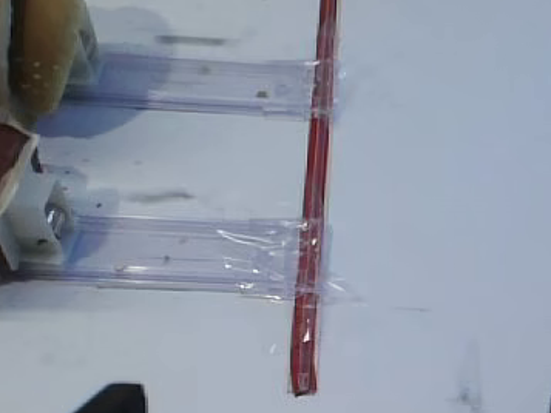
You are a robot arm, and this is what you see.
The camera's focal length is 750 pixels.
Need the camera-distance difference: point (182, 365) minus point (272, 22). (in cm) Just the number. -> -12.8
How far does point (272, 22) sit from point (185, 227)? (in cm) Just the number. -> 15.1
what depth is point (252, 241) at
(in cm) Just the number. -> 35.7
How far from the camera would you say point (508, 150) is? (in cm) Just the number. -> 38.5
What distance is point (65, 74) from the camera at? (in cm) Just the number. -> 35.6
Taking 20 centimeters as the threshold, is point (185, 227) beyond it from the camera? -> yes
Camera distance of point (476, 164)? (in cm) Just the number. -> 38.0
